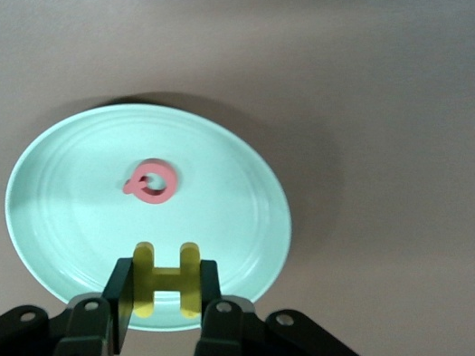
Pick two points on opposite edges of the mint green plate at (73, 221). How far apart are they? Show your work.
Actual span ≈ 18.9 cm
Opposite edges: (5, 203), (286, 202)
Span in pixels = √((286 − 5)² + (203 − 202)²) = 281 px
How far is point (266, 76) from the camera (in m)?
0.217
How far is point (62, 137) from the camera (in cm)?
23.1
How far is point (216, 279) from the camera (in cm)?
14.0
